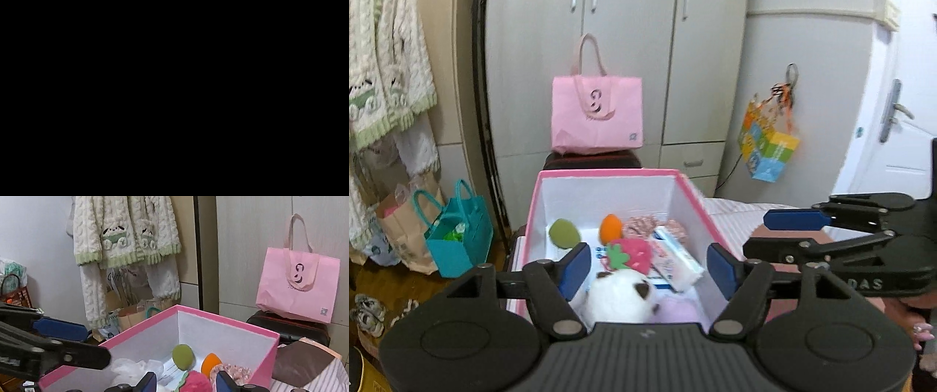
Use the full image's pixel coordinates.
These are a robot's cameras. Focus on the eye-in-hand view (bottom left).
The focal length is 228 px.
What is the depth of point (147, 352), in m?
0.402
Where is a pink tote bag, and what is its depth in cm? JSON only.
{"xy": [298, 291], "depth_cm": 79.7}
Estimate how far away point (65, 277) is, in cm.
143.1
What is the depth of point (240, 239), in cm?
96.7
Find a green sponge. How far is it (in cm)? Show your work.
Location: (182, 353)
Edges: (173, 362), (193, 352)
Span in pixels = √((193 − 173)² + (362 − 352)²) = 22 px
Real span ≈ 4.2 cm
Distance = focal length × real span ÷ span in pixels = 228 × 4.2 ÷ 22 = 43.5 cm
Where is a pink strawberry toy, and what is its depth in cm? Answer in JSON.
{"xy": [196, 389], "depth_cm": 30.9}
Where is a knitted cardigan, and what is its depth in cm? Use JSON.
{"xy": [125, 211], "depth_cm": 95.1}
